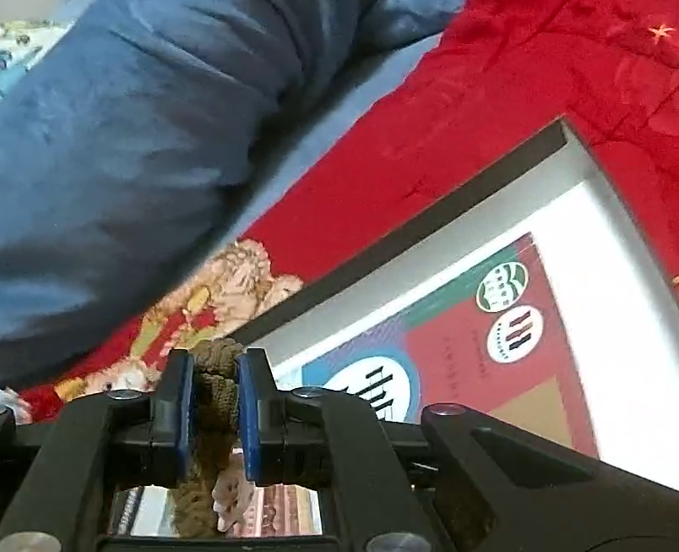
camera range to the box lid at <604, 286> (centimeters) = 27
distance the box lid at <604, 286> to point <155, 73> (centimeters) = 50
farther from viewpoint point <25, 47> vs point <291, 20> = point <25, 47>
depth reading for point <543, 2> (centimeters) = 49
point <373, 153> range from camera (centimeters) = 55
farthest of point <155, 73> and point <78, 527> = point <155, 73>
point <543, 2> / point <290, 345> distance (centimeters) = 36
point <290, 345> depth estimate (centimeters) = 40
